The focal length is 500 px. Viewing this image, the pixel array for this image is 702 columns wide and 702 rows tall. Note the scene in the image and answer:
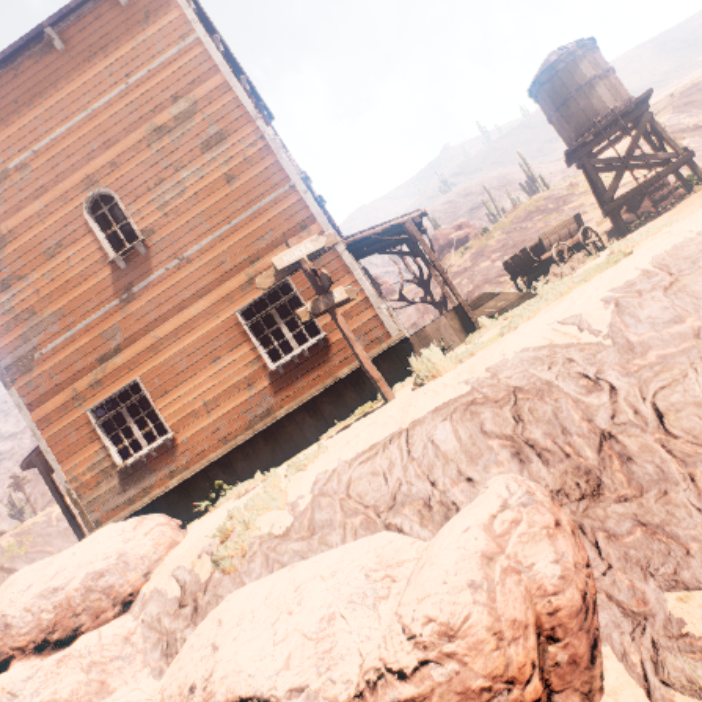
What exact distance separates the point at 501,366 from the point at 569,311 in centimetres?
97

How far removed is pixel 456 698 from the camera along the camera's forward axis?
299cm

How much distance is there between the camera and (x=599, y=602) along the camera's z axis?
359 centimetres

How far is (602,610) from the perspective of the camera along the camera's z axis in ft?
11.6

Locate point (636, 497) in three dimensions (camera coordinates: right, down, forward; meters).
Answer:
(2.26, 1.15, 3.85)

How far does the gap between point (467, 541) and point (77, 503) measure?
1062cm

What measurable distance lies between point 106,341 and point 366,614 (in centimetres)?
962

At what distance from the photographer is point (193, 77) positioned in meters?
11.2

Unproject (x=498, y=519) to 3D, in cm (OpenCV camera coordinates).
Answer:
(117, 131, 390)

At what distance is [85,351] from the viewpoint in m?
11.6

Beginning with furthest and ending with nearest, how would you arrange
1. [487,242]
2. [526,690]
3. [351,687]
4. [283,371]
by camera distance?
[487,242] → [283,371] → [351,687] → [526,690]

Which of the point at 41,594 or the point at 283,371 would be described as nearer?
the point at 41,594

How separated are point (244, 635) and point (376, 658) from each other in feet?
4.71

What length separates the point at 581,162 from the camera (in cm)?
1613

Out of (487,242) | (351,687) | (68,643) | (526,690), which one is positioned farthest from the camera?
(487,242)

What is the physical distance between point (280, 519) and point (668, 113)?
61778mm

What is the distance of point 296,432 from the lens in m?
11.0

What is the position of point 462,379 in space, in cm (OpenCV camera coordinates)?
(129, 32, 568)

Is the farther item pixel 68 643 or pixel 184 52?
pixel 184 52

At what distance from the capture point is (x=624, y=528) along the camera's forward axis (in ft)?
12.4

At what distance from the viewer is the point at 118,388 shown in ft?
37.7

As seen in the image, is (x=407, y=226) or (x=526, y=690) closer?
(x=526, y=690)

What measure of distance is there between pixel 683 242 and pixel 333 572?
4867 millimetres
